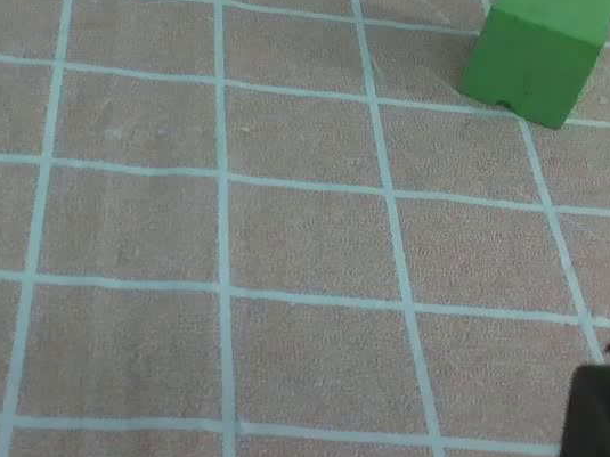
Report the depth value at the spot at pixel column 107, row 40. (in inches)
12.4 inches.
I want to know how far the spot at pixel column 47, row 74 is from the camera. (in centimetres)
29.9 centimetres.
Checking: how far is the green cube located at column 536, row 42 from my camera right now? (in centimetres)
31.2 centimetres.
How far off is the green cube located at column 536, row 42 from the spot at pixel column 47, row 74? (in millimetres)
146 millimetres.
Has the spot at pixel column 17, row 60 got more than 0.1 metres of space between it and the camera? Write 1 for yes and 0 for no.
1
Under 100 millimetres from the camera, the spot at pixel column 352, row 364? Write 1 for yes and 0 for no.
0
